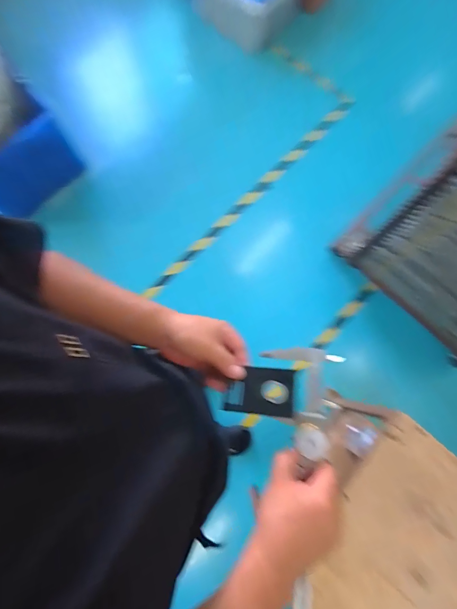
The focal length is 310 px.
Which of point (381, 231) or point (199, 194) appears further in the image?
point (199, 194)

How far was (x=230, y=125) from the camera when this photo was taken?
1716 millimetres

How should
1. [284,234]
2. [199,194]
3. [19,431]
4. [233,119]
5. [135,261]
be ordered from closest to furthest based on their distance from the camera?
[19,431]
[284,234]
[233,119]
[199,194]
[135,261]

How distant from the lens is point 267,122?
172.3 centimetres

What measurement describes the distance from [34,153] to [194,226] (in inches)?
41.55

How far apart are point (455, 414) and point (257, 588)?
1.712m

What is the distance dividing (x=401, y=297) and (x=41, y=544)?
1.297 meters

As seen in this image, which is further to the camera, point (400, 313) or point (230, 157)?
point (230, 157)

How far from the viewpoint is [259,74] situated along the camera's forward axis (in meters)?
1.579

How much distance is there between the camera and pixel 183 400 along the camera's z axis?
0.438m

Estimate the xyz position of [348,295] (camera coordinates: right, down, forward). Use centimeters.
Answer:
(53.9, -4.2, 140.7)

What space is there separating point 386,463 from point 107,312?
0.710 metres

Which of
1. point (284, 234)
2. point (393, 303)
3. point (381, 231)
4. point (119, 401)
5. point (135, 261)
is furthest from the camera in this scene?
point (135, 261)

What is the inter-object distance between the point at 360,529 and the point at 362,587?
120 millimetres

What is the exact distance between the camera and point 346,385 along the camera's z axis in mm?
1417

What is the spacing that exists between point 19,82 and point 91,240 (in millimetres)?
990

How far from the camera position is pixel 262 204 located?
4.835ft

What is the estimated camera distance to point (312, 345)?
134.2cm

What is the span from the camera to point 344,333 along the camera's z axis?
1.359 metres

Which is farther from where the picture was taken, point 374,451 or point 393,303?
point 393,303

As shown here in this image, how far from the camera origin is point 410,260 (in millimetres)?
1044

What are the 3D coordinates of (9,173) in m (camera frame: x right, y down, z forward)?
(-0.868, -0.519, 1.240)

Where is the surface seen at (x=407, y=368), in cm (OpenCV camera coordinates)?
(79.5, 28.6, 138.8)
